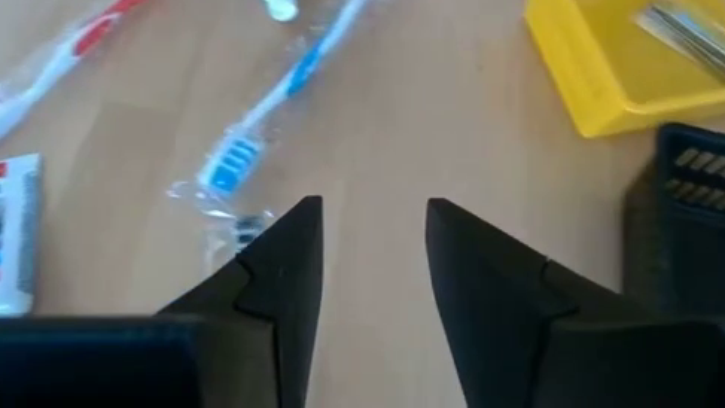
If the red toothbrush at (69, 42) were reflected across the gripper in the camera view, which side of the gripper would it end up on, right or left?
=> Right
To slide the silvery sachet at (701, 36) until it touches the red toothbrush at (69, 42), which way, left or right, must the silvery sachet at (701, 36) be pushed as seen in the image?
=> Left
